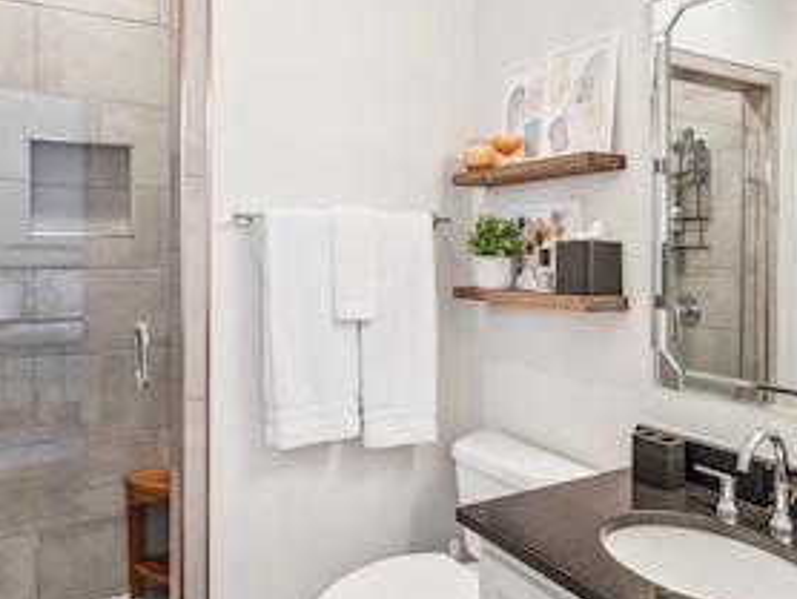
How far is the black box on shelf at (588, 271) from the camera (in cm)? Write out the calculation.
Opposite edges: (553, 267), (623, 267)
Actual size ≈ 17.7 cm
Size in pixels = 623 - 553 = 70 px
Focal length ≈ 680 px
Distance from the camera = focal length · actual size / size in pixels = 680 · 17.7 / 70 = 171.9 cm
